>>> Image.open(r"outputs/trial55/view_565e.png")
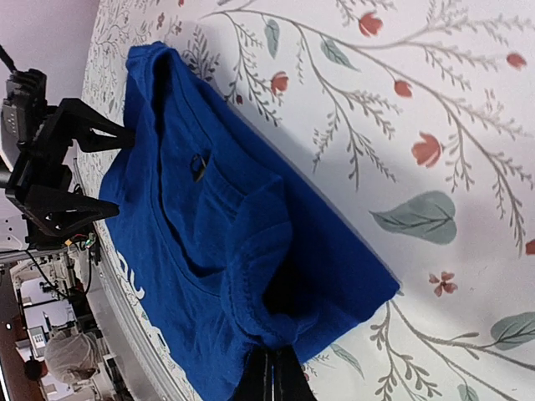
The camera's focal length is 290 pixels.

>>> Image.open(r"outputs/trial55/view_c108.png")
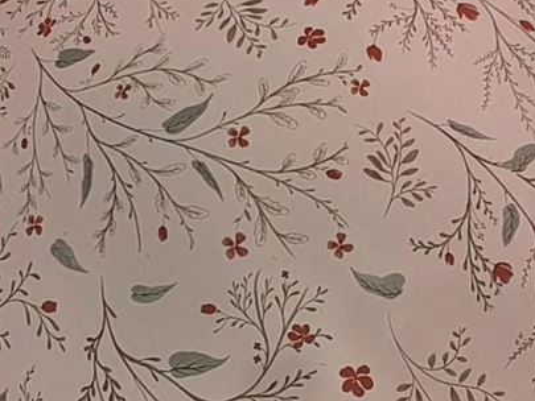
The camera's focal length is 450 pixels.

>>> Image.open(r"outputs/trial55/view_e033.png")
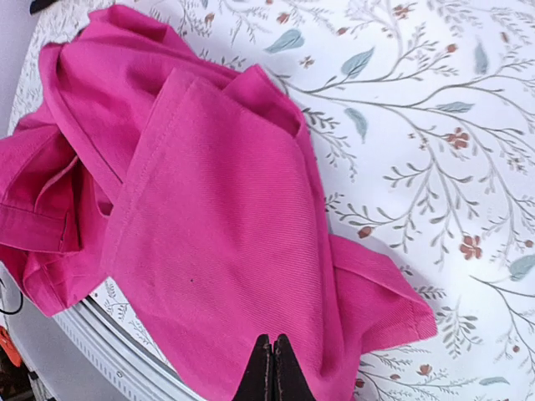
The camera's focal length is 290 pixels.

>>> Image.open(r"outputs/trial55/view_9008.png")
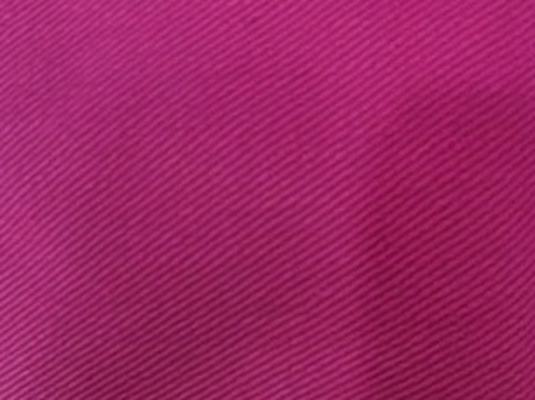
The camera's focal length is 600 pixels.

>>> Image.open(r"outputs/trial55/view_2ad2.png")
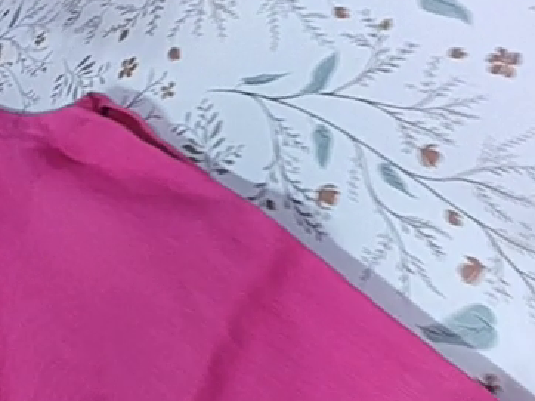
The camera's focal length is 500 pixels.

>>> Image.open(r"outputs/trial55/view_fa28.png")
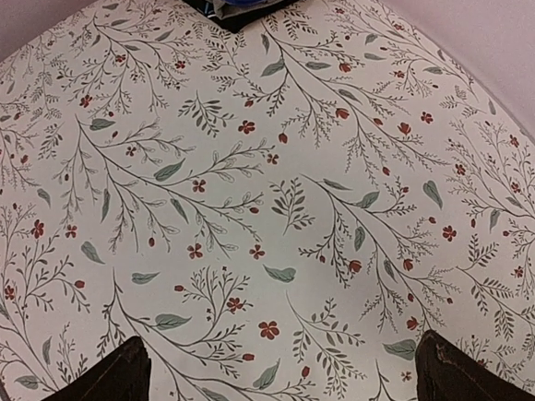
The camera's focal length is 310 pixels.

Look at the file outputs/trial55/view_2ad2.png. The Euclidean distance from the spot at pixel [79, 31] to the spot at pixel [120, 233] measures 19 centimeters.
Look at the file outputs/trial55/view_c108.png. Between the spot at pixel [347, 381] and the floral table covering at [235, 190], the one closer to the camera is the spot at pixel [347, 381].
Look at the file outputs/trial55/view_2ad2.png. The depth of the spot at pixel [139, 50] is 33 centimeters.
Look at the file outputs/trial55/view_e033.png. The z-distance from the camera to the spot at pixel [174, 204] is 20 centimeters.
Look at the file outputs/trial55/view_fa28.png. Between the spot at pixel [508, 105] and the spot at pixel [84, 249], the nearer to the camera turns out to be the spot at pixel [84, 249].
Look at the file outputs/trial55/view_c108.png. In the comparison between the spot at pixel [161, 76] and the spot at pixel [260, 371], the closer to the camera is the spot at pixel [260, 371].
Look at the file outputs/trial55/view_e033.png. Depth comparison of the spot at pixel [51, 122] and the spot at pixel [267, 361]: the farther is the spot at pixel [51, 122].
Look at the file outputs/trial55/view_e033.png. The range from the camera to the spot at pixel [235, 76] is 21 centimeters.
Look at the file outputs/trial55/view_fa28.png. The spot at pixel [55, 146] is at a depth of 31 centimeters.
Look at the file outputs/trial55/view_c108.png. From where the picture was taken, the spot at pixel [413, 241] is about 22 centimeters away.
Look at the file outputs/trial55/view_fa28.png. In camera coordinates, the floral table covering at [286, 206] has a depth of 29 centimeters.
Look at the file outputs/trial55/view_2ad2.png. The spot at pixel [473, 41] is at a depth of 23 centimeters.
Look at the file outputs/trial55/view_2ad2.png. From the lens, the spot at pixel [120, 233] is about 28 centimeters away.
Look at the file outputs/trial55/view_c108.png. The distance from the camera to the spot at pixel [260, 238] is 24 centimeters.
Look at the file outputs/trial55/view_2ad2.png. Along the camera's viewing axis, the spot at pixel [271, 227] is 23 centimeters out.
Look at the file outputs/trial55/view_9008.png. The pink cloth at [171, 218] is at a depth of 9 centimeters.
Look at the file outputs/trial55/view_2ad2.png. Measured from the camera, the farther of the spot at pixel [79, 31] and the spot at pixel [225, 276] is the spot at pixel [79, 31].
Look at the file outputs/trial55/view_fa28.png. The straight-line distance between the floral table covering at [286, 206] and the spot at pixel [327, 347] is 13 centimeters.
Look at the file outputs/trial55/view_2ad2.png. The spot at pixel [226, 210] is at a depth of 25 centimeters.
